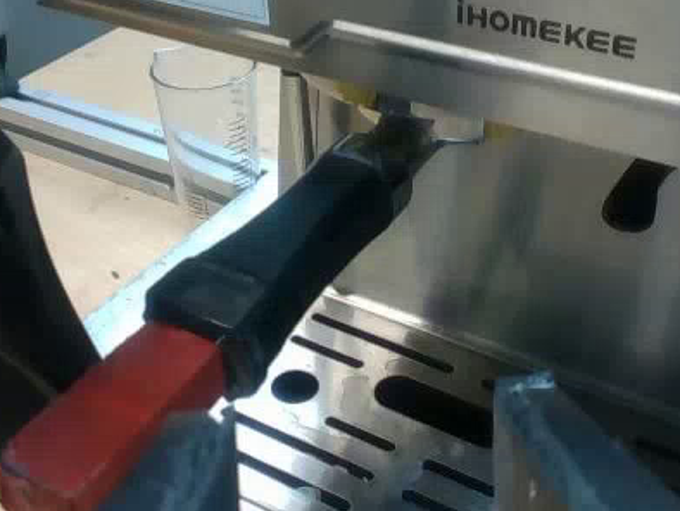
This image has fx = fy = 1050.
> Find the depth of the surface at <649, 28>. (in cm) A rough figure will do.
Its depth is about 20 centimeters.
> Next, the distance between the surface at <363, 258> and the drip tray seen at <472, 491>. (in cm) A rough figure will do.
Just about 11 centimeters.
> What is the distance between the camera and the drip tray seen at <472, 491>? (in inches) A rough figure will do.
The depth is 14 inches.
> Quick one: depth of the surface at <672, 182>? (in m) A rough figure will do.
0.34 meters, roughly.
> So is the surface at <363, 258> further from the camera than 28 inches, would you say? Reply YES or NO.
NO
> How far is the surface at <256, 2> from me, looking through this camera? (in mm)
Roughly 253 millimeters.
